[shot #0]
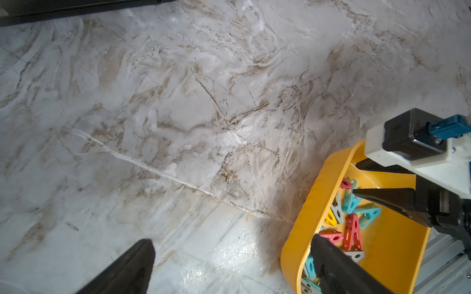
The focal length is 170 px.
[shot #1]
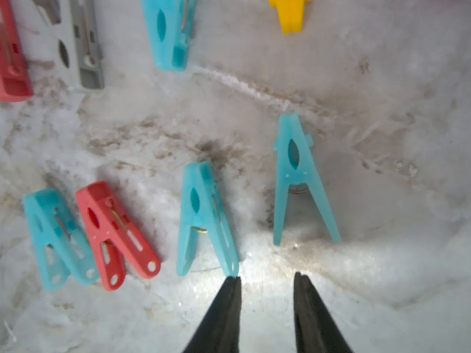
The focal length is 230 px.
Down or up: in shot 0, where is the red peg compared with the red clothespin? up
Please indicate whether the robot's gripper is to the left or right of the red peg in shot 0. left
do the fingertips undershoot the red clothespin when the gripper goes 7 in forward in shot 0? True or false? false
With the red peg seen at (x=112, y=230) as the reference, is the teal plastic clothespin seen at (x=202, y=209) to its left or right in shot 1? right
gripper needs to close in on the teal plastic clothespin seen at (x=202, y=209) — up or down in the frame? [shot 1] up
